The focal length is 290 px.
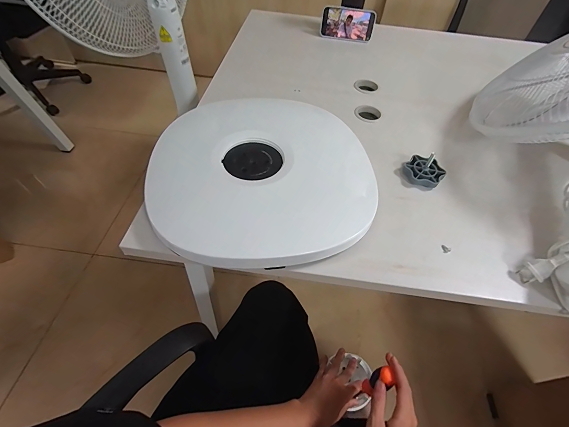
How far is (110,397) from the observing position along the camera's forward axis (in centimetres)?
48.0

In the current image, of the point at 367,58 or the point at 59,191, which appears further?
the point at 59,191

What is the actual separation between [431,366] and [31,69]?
8.882ft

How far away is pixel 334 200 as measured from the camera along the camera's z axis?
0.493m

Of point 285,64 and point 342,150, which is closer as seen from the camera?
point 342,150

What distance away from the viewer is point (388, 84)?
77.9 centimetres

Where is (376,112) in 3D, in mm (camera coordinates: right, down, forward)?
(220, -242, 698)

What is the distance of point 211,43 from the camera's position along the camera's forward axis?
1774 millimetres

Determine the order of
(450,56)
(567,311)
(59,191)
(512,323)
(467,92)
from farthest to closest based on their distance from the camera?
1. (59,191)
2. (512,323)
3. (450,56)
4. (467,92)
5. (567,311)

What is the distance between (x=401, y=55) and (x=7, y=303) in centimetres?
159.4

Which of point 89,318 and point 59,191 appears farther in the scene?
point 59,191

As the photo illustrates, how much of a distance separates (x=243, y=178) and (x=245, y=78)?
377 millimetres

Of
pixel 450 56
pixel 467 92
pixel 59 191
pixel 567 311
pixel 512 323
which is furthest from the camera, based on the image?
pixel 59 191

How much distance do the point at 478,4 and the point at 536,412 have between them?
5.571 feet

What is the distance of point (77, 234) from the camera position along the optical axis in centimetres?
144.3

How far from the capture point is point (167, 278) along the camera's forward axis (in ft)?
3.629

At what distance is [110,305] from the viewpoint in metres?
1.092

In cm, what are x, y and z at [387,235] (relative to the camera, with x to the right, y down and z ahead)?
(17.2, 3.7, 48.2)

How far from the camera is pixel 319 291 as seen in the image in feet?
3.854

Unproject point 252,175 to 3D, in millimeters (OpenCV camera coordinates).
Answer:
(-54, -66, 504)

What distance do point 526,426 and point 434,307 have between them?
0.397 meters

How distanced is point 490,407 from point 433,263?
0.849m

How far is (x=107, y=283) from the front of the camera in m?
1.148
